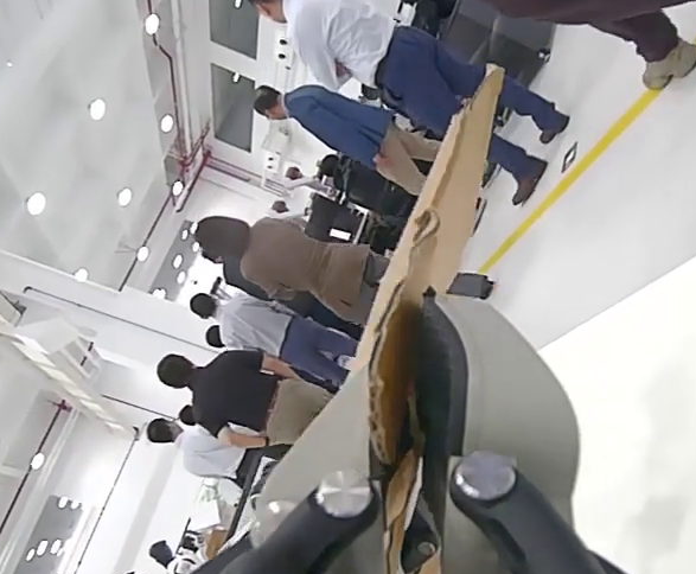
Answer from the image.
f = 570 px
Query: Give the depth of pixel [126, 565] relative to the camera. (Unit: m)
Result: Approximately 5.981 meters.
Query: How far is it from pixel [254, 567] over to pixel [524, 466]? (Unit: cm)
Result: My estimate is 4.4 centimeters.
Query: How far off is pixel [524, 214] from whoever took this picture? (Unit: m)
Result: Maybe 2.981 meters.
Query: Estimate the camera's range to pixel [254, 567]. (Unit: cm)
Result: Estimated at 7.5 centimeters.
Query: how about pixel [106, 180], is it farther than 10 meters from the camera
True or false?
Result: False
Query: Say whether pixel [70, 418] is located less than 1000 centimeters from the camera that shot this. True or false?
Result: True
